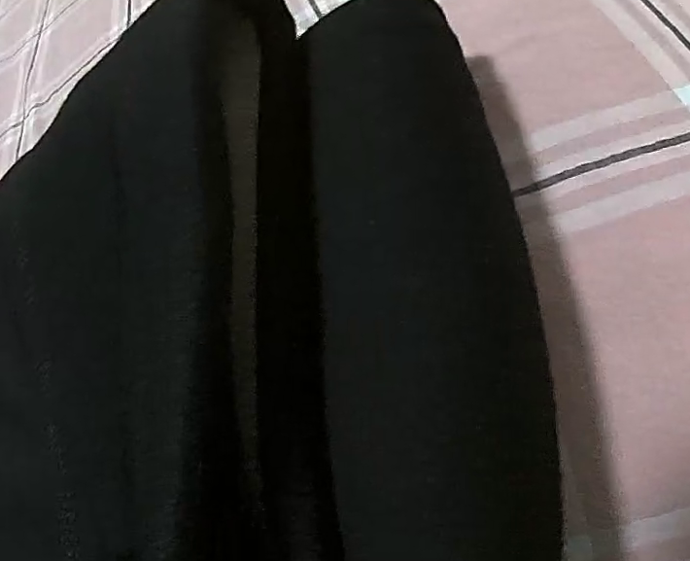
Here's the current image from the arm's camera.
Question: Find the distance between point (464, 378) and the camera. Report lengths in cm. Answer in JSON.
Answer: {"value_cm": 9.5}

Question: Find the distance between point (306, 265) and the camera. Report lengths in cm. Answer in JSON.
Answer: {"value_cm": 11.7}

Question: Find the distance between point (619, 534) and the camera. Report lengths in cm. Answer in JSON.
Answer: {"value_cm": 10.7}

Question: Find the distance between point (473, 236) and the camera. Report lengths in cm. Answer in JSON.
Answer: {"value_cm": 10.7}

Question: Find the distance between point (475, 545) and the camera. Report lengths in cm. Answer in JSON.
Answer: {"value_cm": 8.3}

